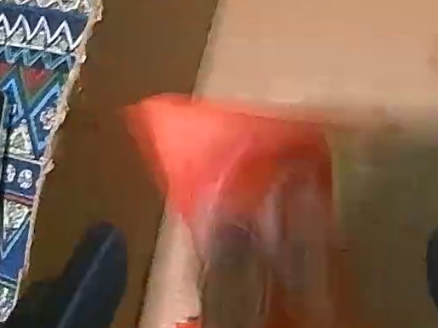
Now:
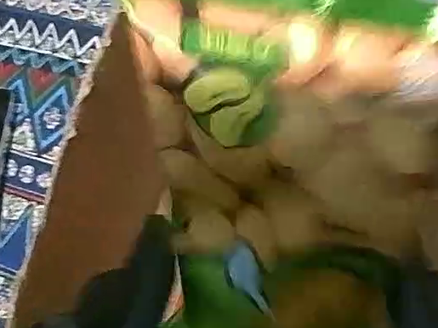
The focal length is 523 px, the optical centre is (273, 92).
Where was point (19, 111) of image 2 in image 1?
[14, 113]
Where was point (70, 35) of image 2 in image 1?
[62, 28]
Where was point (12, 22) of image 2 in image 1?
[2, 18]
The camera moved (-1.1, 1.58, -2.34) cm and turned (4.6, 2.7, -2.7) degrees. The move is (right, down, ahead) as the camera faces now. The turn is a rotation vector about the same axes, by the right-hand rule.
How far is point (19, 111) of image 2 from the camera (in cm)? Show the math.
In image 1: (14, 113)
Lens distortion: too large to triangulate
Estimated depth: about 30.9 cm
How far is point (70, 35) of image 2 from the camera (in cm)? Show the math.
In image 1: (62, 28)
Lens distortion: too large to triangulate
Estimated depth: about 32.8 cm
